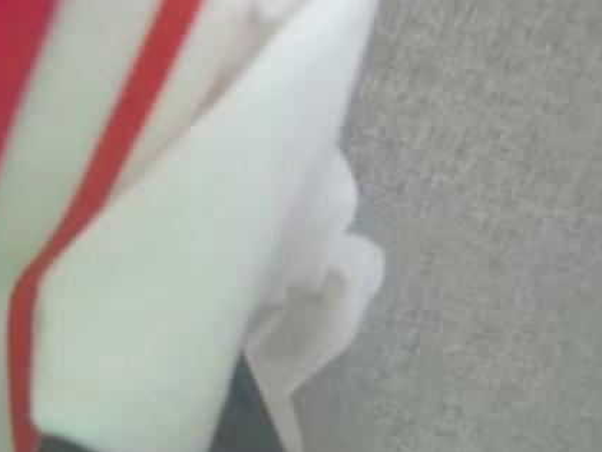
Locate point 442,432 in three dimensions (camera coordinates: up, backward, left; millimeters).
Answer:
(-40, -141, -27)

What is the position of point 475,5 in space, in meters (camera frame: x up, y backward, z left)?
(0.041, -0.137, -0.032)

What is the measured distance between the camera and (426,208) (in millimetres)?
137

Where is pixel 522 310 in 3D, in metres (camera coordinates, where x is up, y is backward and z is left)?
(-0.017, -0.145, -0.043)

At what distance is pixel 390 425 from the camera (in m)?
0.137

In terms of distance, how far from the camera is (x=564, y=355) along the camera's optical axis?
0.149 metres

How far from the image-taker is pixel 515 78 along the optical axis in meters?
0.141

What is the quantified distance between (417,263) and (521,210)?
2.4 cm

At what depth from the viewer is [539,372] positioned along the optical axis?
0.148m

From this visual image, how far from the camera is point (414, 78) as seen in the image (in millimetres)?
134

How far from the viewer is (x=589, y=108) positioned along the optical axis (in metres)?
0.147

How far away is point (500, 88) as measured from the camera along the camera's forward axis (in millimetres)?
140

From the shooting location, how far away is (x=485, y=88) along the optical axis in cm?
13.9

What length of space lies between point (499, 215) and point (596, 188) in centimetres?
2.2
